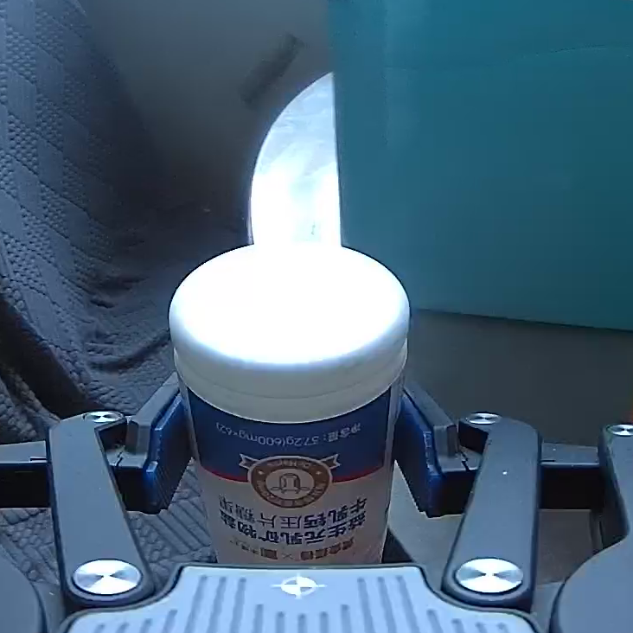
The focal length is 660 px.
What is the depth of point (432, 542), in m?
0.211
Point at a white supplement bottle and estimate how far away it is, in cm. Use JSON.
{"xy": [287, 336], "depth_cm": 11.3}
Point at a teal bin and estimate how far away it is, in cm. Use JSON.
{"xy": [551, 110], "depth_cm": 24.7}
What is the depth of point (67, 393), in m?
0.654
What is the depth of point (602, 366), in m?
0.287
